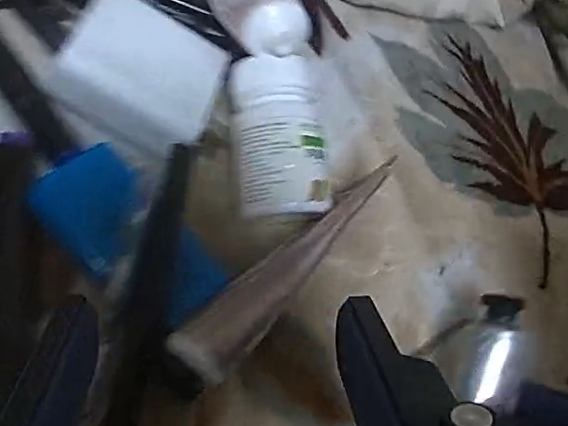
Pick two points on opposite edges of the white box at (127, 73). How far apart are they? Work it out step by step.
Physical size ~ 5.7 cm
Opposite edges: (68, 35), (207, 125)
Apparent size = sqrt((207 - 68)**2 + (125 - 35)**2) = 166 px
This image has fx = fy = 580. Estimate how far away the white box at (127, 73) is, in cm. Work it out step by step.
Distance from the camera = focal length * physical size / apparent size = 580 * 5.7 / 166 = 19.9 cm
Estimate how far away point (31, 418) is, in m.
0.075
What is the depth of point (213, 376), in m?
0.156
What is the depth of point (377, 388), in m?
0.086
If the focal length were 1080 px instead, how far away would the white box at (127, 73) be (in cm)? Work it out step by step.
Distance from the camera = focal length * physical size / apparent size = 1080 * 5.7 / 166 = 37.1 cm
